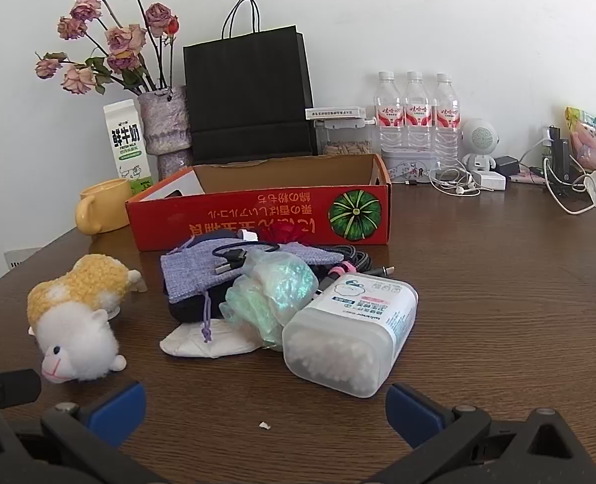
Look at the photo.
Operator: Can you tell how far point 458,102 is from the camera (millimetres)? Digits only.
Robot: 704
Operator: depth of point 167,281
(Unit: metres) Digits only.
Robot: 0.272
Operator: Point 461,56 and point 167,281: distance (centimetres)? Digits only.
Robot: 78.5
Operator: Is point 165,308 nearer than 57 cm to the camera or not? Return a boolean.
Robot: true
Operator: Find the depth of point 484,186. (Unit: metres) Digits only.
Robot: 0.640
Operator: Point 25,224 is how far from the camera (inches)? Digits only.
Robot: 41.5
